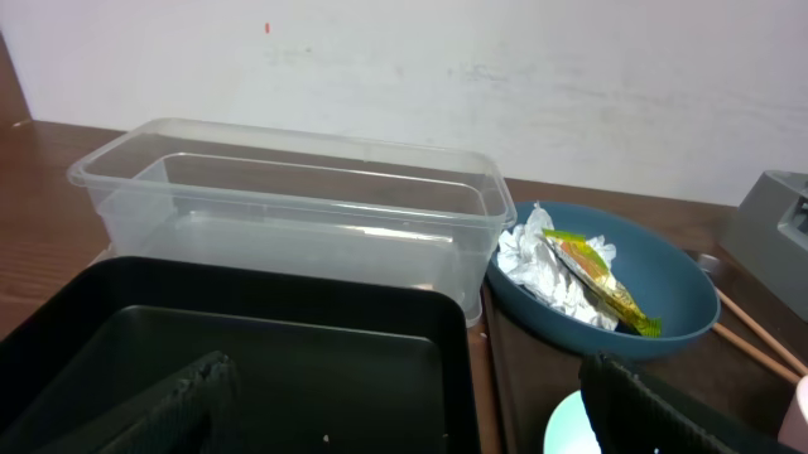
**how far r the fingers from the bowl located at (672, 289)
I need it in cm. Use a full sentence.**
The bowl located at (672, 289) lies roughly 37.7 cm from the fingertips.

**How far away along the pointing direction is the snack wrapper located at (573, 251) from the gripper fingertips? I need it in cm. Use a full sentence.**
The along-axis distance from the fingertips to the snack wrapper located at (573, 251) works out to 26.8 cm.

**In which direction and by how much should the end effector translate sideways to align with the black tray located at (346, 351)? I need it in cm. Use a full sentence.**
Seen from the wrist camera, the black tray located at (346, 351) is offset from the fingertips by 4.4 cm to the left.

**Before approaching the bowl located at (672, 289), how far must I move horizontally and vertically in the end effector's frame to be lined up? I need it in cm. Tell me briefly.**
It's 24.7 cm to the right and 14.6 cm down.

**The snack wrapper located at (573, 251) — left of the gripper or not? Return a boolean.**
false

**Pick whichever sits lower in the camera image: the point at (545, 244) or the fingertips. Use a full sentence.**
In the camera image, the fingertips appear lower than the point at (545, 244).

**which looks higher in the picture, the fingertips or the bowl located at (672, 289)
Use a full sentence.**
The bowl located at (672, 289) is higher in the picture.

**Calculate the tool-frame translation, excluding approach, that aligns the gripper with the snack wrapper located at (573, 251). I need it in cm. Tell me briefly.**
Shift 15.7 cm to the right and 11.9 cm down.

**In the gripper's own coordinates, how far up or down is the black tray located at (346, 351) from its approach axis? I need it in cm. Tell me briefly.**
The gripper should go 14.3 cm down.

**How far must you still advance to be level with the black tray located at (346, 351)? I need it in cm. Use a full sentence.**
The forward offset of the black tray located at (346, 351) from the gripper's fingertips along the approach axis is 16.0 cm.

